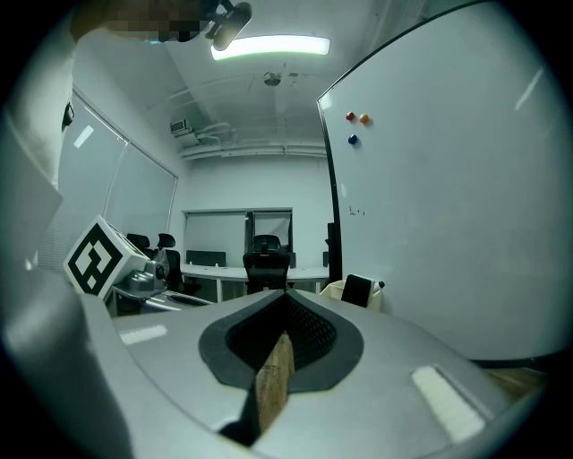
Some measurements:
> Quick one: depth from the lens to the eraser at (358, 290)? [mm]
Approximately 224 millimetres.
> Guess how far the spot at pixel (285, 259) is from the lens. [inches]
Approximately 57.3 inches.
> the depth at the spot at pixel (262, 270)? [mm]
Approximately 1461 millimetres.
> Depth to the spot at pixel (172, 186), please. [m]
Approximately 2.001 metres.
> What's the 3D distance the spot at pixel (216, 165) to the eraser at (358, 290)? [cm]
Approximately 298.9 centimetres.
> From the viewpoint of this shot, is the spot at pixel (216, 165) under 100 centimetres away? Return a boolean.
False
